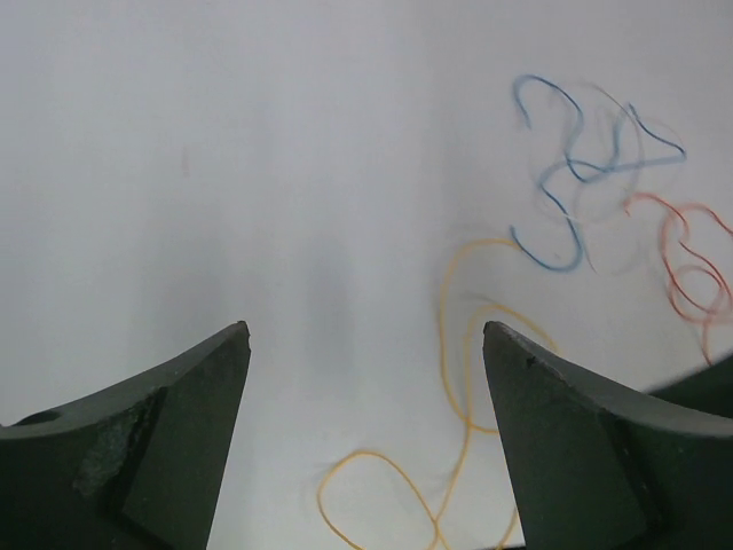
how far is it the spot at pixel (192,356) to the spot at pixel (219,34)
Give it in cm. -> 35.9 centimetres
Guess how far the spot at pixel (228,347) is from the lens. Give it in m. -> 0.128 metres
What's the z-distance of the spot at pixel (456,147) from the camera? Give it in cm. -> 41.3 centimetres
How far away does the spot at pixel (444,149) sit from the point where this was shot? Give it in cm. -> 40.9 centimetres
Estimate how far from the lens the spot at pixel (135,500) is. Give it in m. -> 0.078 metres
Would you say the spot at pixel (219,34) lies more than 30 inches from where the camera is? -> No
